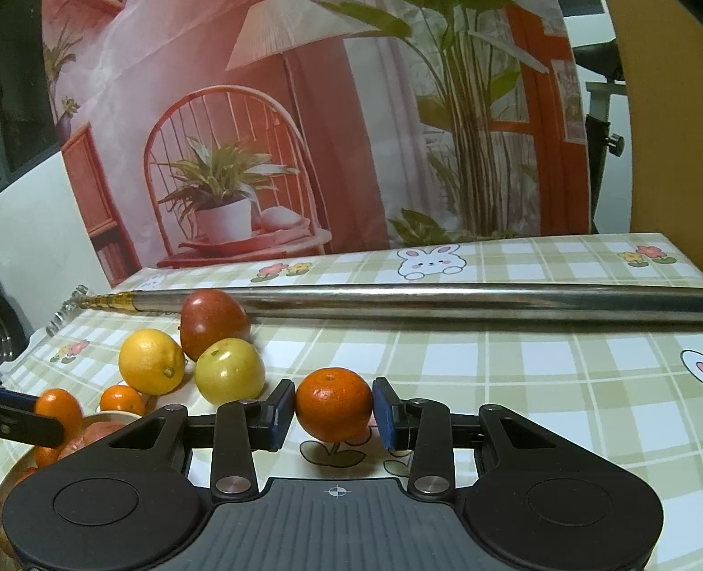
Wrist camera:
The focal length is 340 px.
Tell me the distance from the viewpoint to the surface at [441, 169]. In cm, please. 53.6
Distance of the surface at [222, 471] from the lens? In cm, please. 5.8
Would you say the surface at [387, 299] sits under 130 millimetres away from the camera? No
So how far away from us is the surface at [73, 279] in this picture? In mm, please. 1088
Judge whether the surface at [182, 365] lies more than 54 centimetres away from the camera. No
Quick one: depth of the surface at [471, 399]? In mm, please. 177
